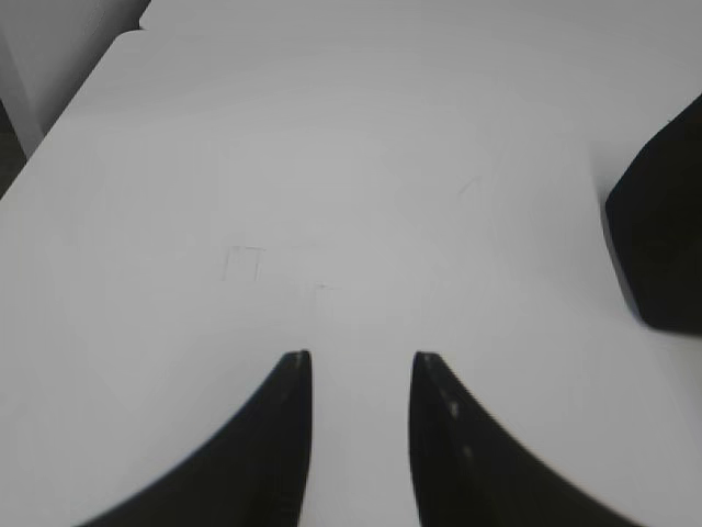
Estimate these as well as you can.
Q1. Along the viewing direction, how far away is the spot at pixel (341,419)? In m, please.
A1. approx. 0.341 m

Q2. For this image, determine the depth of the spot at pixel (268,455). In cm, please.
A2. approx. 7.8 cm

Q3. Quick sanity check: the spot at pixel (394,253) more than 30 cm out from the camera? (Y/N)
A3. Y

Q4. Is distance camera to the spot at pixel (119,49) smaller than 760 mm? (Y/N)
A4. Y

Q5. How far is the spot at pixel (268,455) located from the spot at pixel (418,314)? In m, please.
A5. approx. 0.325 m

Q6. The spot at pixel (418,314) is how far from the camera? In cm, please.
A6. approx. 39.6 cm

